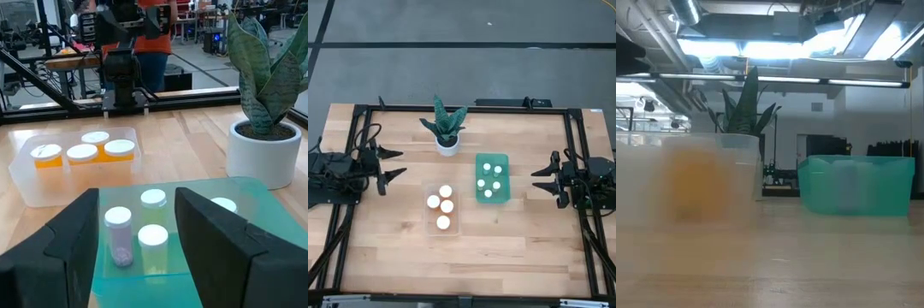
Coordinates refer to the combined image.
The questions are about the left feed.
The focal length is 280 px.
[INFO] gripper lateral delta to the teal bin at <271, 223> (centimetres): 12.9 to the right
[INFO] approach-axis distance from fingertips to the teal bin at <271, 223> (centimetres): 11.5
